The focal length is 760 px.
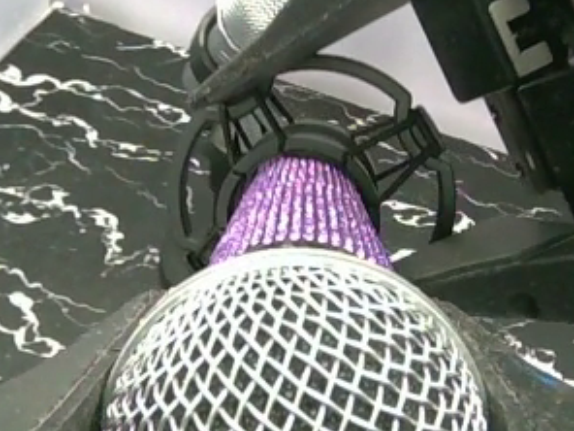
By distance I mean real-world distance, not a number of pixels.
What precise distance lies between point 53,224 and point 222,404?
0.633 metres

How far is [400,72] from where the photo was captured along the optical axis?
0.801 metres

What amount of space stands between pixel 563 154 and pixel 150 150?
0.607m

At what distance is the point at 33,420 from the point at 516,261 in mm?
136

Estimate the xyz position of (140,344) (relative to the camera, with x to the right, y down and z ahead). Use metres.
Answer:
(-0.020, 0.018, 0.106)

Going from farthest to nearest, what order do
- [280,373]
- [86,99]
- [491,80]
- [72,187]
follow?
[86,99], [72,187], [491,80], [280,373]

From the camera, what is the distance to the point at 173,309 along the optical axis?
0.354 ft

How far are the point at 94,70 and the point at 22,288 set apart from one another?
0.279 metres

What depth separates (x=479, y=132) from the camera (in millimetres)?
808

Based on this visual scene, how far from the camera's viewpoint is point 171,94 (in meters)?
0.810

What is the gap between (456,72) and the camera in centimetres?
22.9

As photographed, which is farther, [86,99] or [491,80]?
[86,99]

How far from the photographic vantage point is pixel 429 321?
10.3cm

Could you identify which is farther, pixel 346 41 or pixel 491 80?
pixel 346 41

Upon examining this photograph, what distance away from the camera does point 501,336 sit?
0.656 meters

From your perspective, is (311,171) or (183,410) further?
(311,171)

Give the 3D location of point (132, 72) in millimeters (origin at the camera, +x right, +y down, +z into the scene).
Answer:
(-166, -153, 825)

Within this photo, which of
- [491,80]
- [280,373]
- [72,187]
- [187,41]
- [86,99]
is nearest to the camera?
[280,373]

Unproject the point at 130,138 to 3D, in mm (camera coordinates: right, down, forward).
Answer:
(-155, -76, 763)

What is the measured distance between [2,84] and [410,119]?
25.58 inches

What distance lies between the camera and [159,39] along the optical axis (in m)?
0.889

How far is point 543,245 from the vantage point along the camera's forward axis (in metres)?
0.189

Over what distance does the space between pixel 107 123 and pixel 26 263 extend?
0.594ft
